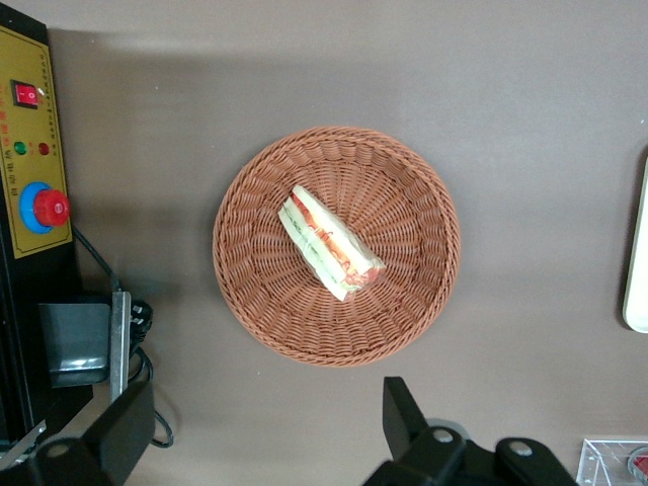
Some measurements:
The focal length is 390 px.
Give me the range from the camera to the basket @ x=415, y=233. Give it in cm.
I'd say 51.2 centimeters.
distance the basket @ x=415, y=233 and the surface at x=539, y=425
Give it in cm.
About 36.0 centimeters, straight-line.
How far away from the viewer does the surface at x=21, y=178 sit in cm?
Around 41.9 centimeters.
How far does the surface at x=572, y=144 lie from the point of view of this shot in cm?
Estimated at 50.0 centimeters.
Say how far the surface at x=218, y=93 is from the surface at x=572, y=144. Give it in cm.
Just about 45.4 centimeters.
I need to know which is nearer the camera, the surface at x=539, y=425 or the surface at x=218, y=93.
Pretty sure it's the surface at x=218, y=93.
